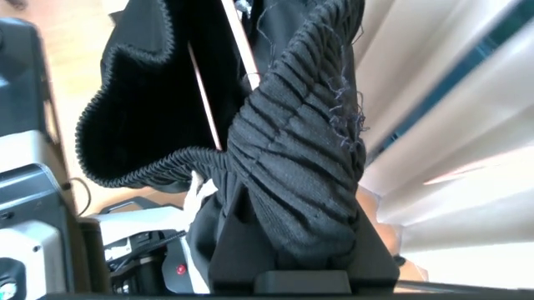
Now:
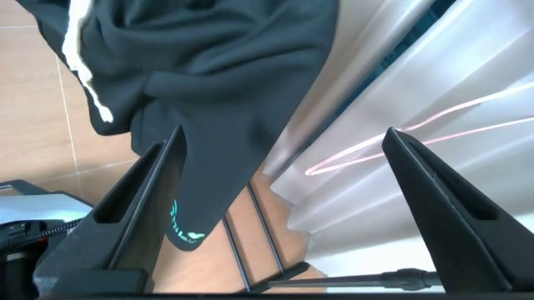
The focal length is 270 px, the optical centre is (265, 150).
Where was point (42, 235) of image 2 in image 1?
[163, 242]
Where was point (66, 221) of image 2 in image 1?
[177, 230]
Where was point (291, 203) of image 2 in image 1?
[378, 196]
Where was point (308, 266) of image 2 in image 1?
[404, 260]
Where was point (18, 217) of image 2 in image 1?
[143, 229]
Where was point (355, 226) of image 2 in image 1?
[460, 222]
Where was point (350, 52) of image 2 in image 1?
[441, 34]
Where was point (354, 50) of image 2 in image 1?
[447, 32]
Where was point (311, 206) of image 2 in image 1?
[402, 199]
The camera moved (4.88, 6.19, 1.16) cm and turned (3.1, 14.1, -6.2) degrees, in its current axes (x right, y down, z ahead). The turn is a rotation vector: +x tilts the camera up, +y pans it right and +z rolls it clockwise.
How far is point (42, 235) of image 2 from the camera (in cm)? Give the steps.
Match in image 1: (163, 242)
Lens distortion: small
With the camera's turn undone = (163, 242) rotated by (-3.1, -14.1, 6.2) degrees = (62, 256)
Disparity in y = 256 - 235 = 21 px
Pixels from centre = 256 - 150 = 106 px
Depth = (focal length · move down - pixels from centre · move ahead) / disparity = (270 · 6.19 - 106 · 1.16) / 21 = (1671.3 - 122.96) / 21 = 1548.34 / 21 = 73.7 cm
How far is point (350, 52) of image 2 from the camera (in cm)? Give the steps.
Match in image 1: (441, 34)
Lens distortion: small
With the camera's turn undone = (441, 34) rotated by (-3.1, -14.1, 6.2) degrees = (365, 77)
Disparity in y = 77 - 52 = 25 px
Pixels from centre = 77 - 150 = -73 px
Depth = (focal length · move down - pixels from centre · move ahead) / disparity = (270 · 6.19 - (-73) · 1.16) / 25 = (1671.3 - (-84.68)) / 25 = 1755.98 / 25 = 70.2 cm
